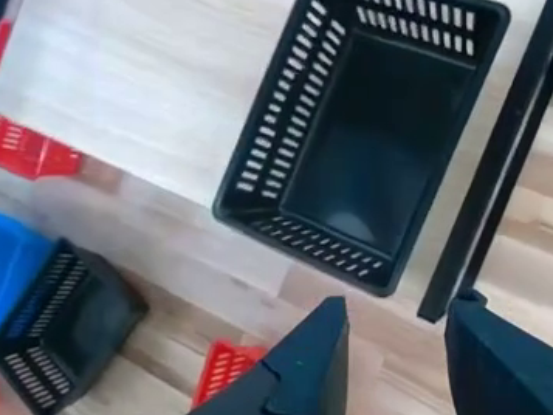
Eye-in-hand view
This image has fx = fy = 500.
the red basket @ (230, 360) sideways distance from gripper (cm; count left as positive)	12.0
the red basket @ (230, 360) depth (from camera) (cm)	45.2
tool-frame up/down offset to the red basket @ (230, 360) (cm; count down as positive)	21.2
